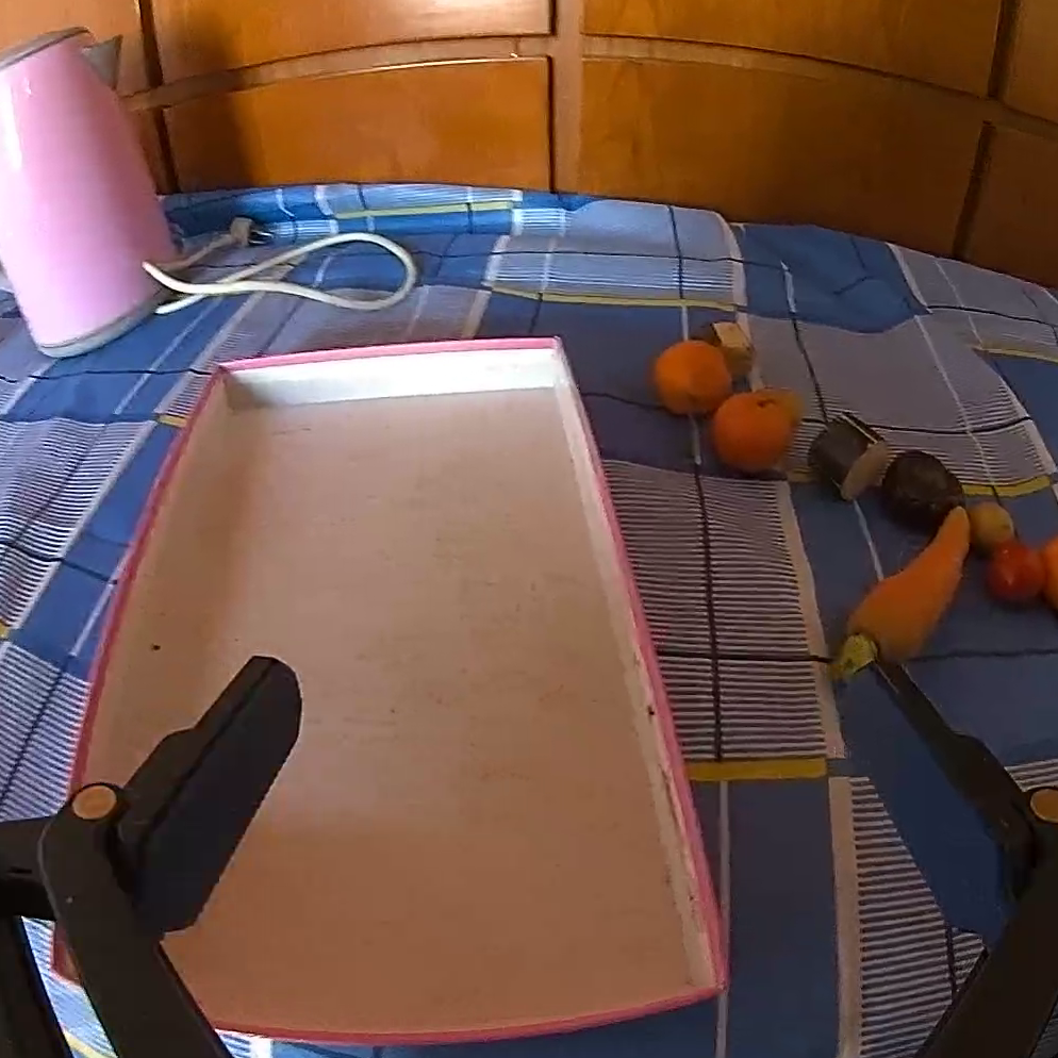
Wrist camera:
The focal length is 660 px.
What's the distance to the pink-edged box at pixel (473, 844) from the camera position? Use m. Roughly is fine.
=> Maybe 0.17 m.
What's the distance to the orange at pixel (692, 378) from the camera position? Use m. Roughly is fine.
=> Maybe 0.32 m.
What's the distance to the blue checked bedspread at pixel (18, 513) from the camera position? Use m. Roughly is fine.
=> Maybe 0.26 m.
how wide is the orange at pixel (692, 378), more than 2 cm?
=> Yes
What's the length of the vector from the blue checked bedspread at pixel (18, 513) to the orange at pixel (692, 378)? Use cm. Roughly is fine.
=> Straight line: 38 cm.
